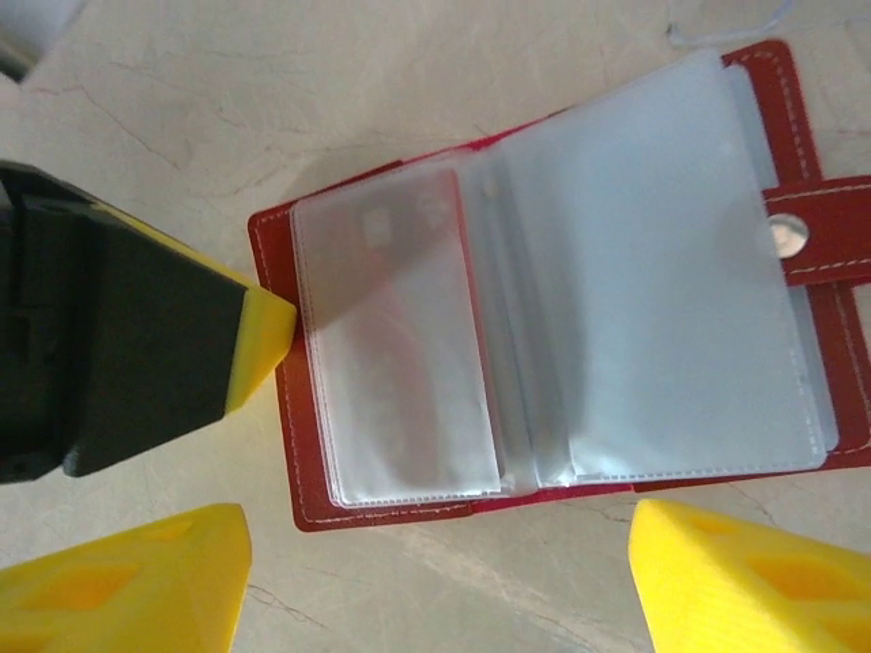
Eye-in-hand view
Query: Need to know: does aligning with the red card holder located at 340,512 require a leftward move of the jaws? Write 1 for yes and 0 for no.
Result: 1
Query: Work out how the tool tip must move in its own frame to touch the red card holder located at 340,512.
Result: left 2.9 cm, down 4.9 cm, forward 5.3 cm
